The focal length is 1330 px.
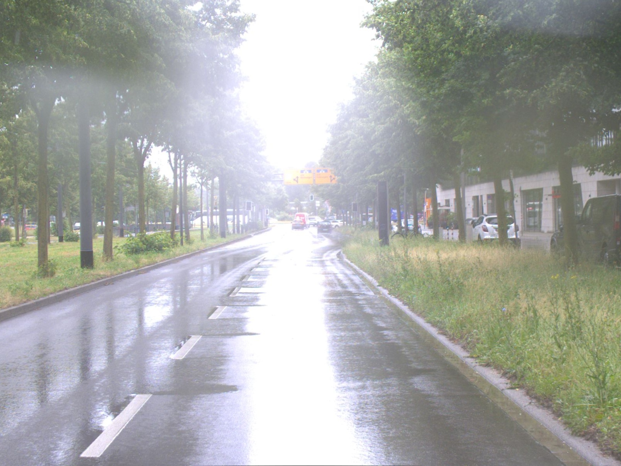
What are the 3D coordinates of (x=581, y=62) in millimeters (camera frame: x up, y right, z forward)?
(2332, 3733, 18338)

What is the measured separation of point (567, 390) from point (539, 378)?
97 centimetres

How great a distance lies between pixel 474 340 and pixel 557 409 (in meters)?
5.56

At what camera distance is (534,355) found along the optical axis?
1239 centimetres

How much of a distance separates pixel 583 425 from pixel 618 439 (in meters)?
0.68

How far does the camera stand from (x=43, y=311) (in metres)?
21.4

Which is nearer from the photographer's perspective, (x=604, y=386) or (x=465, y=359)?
(x=604, y=386)

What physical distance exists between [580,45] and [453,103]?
9.00m

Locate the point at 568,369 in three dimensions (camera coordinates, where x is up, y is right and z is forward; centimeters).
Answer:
(-113, 214, 1107)

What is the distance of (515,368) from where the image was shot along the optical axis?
40.6ft

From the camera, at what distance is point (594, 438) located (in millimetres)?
8704

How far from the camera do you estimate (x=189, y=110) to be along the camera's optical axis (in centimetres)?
4817

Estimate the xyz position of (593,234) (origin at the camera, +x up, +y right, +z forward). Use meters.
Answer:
(-0.03, 6.37, 29.99)

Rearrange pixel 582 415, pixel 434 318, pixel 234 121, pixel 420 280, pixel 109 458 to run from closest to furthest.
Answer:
1. pixel 109 458
2. pixel 582 415
3. pixel 434 318
4. pixel 420 280
5. pixel 234 121

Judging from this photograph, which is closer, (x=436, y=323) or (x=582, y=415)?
(x=582, y=415)

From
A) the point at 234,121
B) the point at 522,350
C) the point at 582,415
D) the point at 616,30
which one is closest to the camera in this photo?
the point at 582,415

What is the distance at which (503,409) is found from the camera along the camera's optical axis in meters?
13.2

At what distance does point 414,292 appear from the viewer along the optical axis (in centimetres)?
2539

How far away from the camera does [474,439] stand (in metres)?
9.05

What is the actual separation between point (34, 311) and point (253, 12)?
21.2m

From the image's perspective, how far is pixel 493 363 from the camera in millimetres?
13245

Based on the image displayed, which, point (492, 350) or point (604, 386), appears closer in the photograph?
point (604, 386)

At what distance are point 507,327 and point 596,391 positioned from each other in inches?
152
